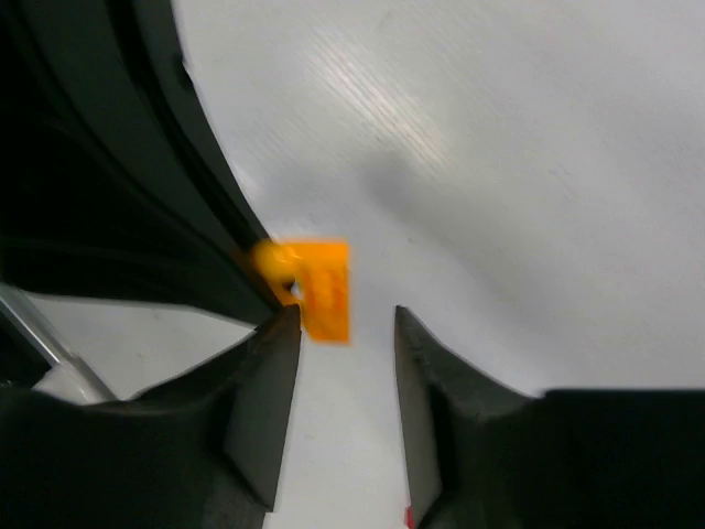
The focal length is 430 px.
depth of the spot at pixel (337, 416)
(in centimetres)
34.4 centimetres.

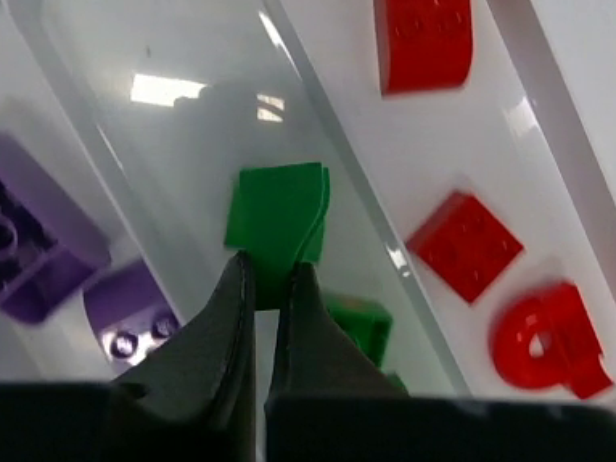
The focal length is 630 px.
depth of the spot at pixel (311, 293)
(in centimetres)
11.9 centimetres.

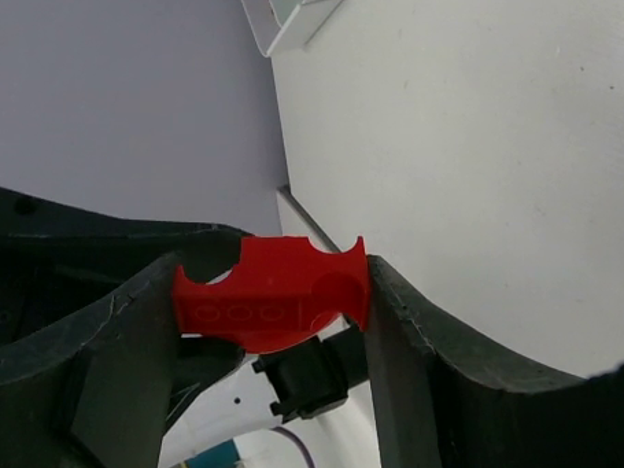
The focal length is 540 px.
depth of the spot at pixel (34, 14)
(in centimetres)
56.0 centimetres.

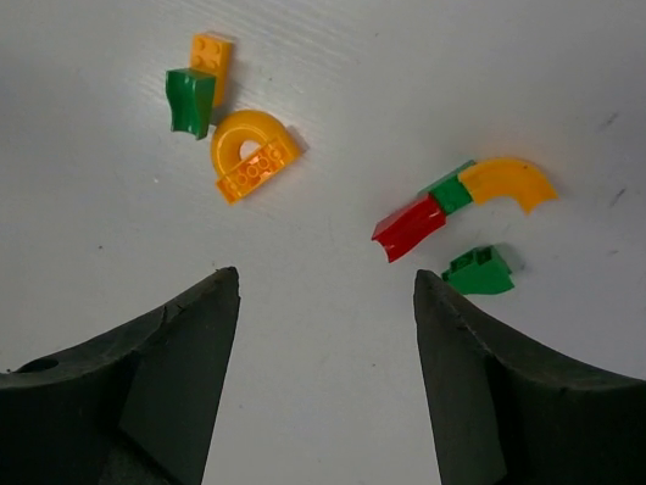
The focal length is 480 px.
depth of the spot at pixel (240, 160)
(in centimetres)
25.7 centimetres.

